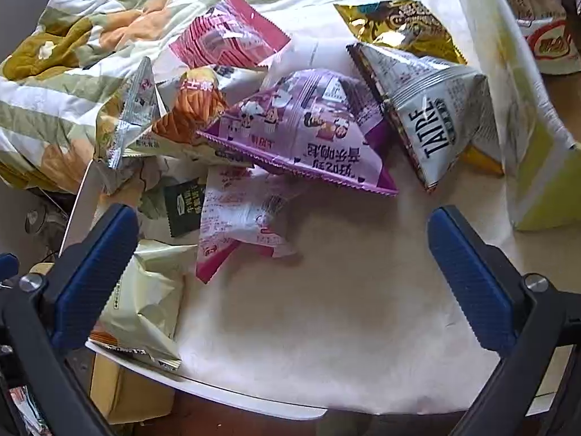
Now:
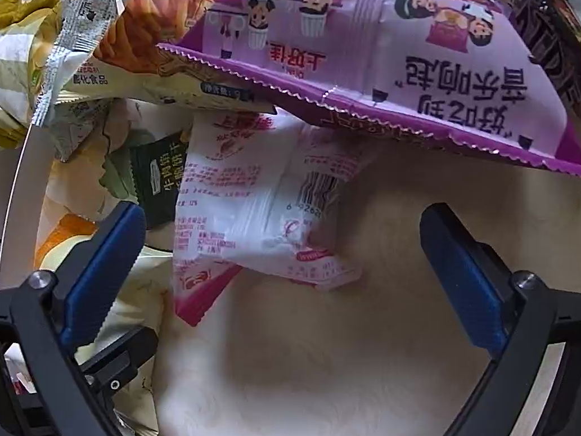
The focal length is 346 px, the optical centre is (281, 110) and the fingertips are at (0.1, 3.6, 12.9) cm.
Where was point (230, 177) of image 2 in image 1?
[230, 198]
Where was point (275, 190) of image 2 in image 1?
[251, 203]
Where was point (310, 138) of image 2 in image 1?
[272, 180]
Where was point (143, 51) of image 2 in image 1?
[182, 131]
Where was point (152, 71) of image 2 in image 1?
[188, 142]
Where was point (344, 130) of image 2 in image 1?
[288, 176]
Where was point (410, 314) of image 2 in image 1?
[327, 278]
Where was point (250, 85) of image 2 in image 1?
[240, 153]
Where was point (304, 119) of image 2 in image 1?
[268, 170]
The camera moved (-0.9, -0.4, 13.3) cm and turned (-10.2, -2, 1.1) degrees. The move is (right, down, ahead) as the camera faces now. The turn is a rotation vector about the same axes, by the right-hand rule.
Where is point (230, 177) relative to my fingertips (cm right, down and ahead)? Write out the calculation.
In image 1: (230, 198)
Lens distortion: too large to triangulate
Depth ≈ 12.9 cm
Right of the camera = (x − centre x) × depth ÷ focal length = (230 − 281) × 12.9 ÷ 346 = -1.9 cm
Down from the camera = (y − centre y) × depth ÷ focal length = (177 − 110) × 12.9 ÷ 346 = 2.5 cm
Offset = (right, down, depth) − fingertips = (-1.9, 2.5, 12.9) − (0.1, 3.6, 12.9) = (-2.0, -1.1, 0.0) cm
Would the fingertips close on that exact spot? maybe
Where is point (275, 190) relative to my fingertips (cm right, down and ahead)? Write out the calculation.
In image 1: (251, 203)
Lens distortion: small
With the camera's turn undone = (251, 203) rotated by (10.2, 2, -1.1) degrees = (265, 140)
Shift in y = 140 − 190 = -50 px
Pixels from centre = 140 − 110 = 30 px
Depth = (focal length × move down − pixels from centre × move ahead) ÷ shift = (346 × (-0.4) − 30 × 13.3) ÷ (-50) = (-138.4 − 399) ÷ (-50) = -537.4 ÷ (-50) = 10.7 cm
Right of the camera = (x − centre x) × depth ÷ focal length = (275 − 281) × 10.7 ÷ 346 = -0.2 cm
Down from the camera = (y − centre y) × depth ÷ focal length = (190 − 110) × 10.7 ÷ 346 = 2.5 cm
Offset = (right, down, depth) − fingertips = (-0.2, 2.5, 10.7) − (0.1, 3.6, 12.9) = (-0.3, -1.1, -2.2) cm
Would the fingertips close on that exact spot? maybe
